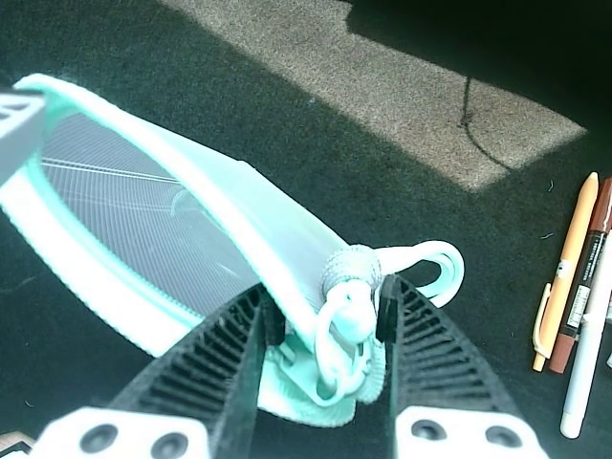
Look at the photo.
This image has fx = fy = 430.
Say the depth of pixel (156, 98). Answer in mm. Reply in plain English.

The camera sees pixel (156, 98) at a depth of 327 millimetres.

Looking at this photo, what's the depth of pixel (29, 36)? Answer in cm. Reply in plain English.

Pixel (29, 36) is at a depth of 33.3 centimetres.

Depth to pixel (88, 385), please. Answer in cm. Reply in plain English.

The z-distance from the camera to pixel (88, 385) is 30.8 centimetres.

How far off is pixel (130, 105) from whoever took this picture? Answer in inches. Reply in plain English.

Pixel (130, 105) has a depth from the camera of 12.9 inches.

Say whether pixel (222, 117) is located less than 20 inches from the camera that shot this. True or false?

true

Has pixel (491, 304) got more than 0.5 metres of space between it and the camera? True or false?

false

